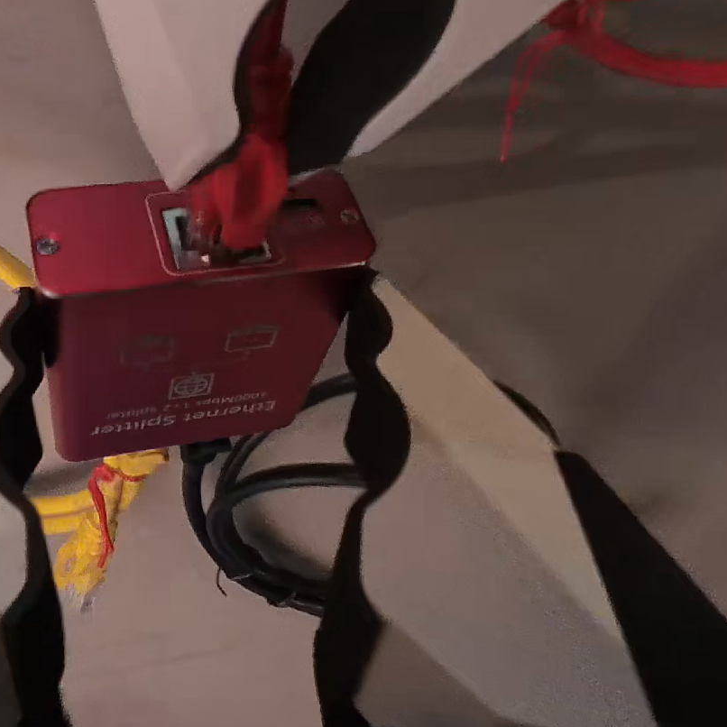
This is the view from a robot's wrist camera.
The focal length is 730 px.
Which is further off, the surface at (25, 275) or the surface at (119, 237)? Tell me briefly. The surface at (25, 275) is farther.
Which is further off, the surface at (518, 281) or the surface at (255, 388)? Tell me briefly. The surface at (518, 281) is farther.
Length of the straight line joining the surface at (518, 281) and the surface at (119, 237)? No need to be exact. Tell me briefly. Close to 0.15 meters.
